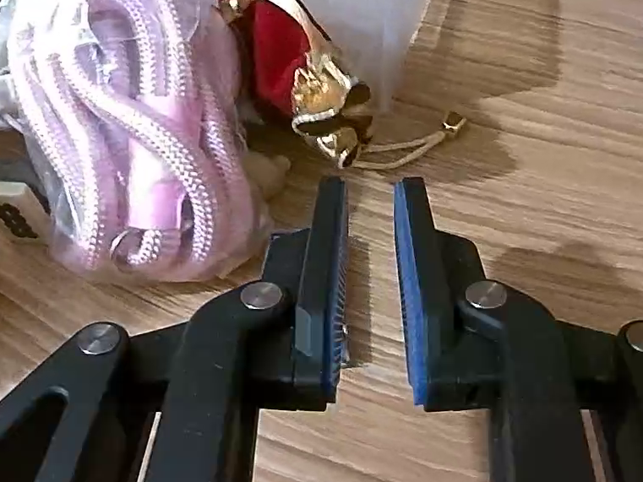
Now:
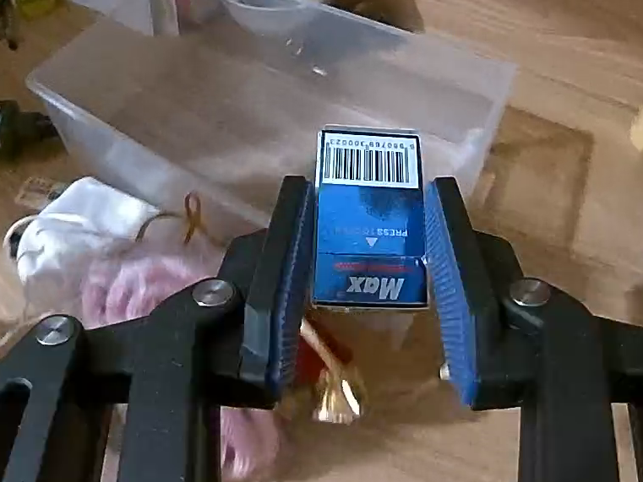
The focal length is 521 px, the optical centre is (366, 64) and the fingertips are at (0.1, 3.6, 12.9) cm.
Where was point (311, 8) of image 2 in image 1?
out of view
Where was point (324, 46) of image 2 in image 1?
out of view
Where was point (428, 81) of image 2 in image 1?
out of view
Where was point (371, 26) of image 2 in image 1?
out of view
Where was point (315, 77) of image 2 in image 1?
out of view
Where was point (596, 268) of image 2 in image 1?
[589, 29]
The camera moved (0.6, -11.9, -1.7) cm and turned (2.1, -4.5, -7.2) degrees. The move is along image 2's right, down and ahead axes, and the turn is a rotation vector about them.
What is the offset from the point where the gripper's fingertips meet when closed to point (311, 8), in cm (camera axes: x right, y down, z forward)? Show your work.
In image 1: out of view, so can't triangulate
Depth ≈ 34.8 cm
Right of the camera = (x − centre x) × depth / focal length = (311 − 366) × 34.8 / 521 = -3.7 cm
Down from the camera = (y − centre y) × depth / focal length = (8 − 64) × 34.8 / 521 = -3.7 cm
From the fingertips = (right, down, depth) − fingertips = (-3.7, -3.7, 34.8) − (0.1, 3.6, 12.9) = (-3.8, -7.3, 21.9) cm
Between the fingers? no
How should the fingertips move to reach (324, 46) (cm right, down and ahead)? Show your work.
In image 1: out of view, so can't triangulate
Depth ≈ 36.8 cm
Right of the camera = (x − centre x) × depth / focal length = (324 − 366) × 36.8 / 521 = -3.0 cm
Down from the camera = (y − centre y) × depth / focal length = (46 − 64) × 36.8 / 521 = -1.3 cm
From the fingertips = (right, down, depth) − fingertips = (-3.0, -1.3, 36.8) − (0.1, 3.6, 12.9) = (-3.1, -4.9, 23.9) cm
Between the fingers? no
